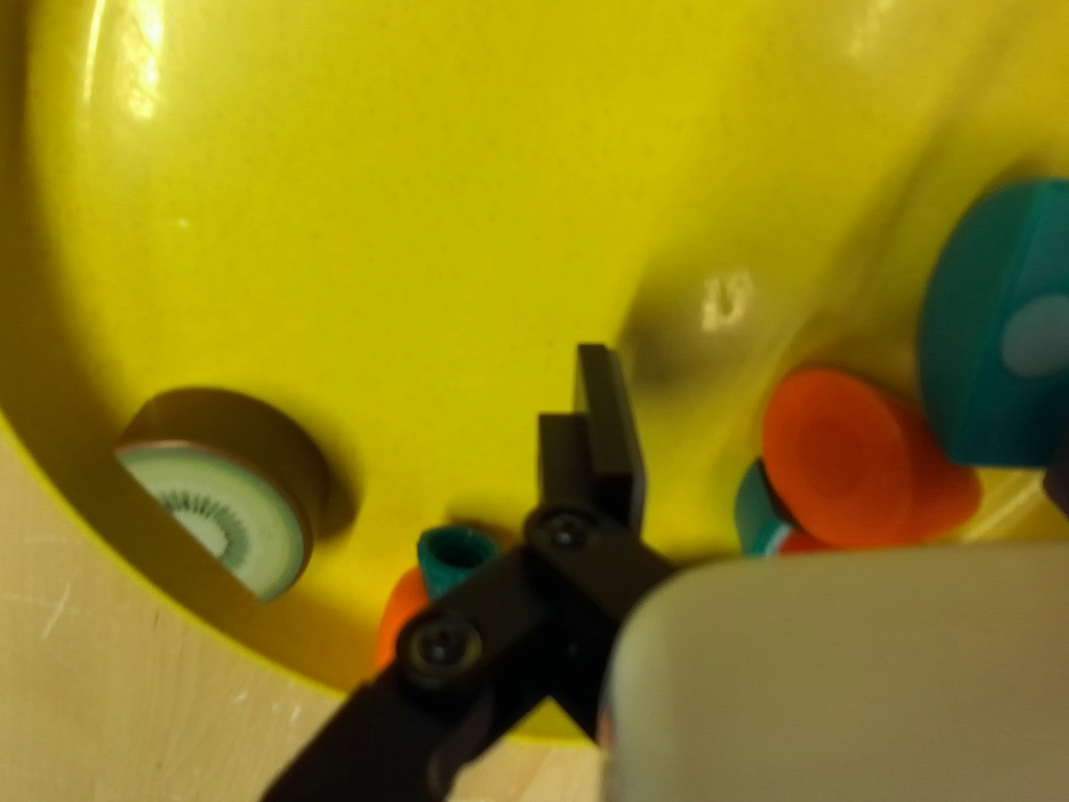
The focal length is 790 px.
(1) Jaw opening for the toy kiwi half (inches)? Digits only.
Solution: 1.3
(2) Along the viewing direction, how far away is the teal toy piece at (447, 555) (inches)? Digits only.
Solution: 7.4
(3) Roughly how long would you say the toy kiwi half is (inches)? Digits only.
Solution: 1.8
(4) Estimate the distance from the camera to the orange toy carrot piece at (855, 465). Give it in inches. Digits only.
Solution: 6.2
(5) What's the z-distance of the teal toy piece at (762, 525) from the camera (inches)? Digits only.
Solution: 7.0
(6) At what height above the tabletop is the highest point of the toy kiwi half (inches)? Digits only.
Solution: 0.9
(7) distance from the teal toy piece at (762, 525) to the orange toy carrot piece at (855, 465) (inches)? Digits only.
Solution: 1.1
